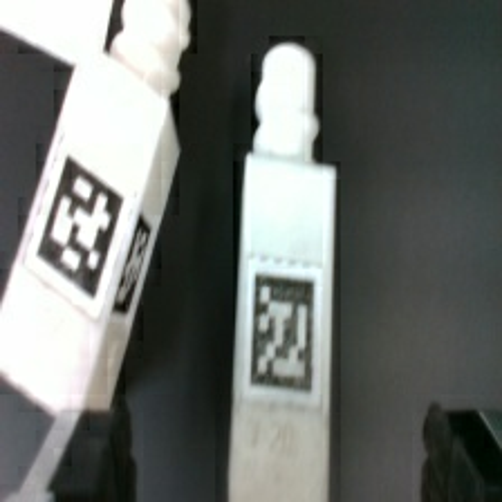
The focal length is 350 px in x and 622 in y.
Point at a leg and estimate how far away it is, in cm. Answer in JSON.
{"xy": [287, 270], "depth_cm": 11.3}
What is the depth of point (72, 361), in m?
0.11
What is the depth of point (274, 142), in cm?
12.0
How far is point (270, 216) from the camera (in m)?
0.11
